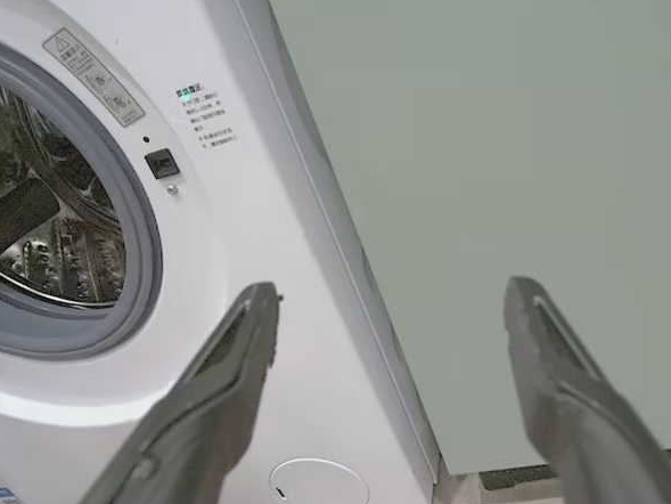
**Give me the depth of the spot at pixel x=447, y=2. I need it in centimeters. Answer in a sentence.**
The camera sees the spot at pixel x=447, y=2 at a depth of 33.8 centimeters.

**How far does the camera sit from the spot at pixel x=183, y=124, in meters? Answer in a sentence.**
The camera is separated from the spot at pixel x=183, y=124 by 0.413 meters.

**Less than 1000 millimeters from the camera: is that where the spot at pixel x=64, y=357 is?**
Yes.

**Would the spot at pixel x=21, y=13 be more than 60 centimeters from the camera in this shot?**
No.

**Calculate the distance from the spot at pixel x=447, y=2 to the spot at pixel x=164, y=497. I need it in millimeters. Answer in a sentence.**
The direct distance between the spot at pixel x=447, y=2 and the spot at pixel x=164, y=497 works out to 340 millimeters.

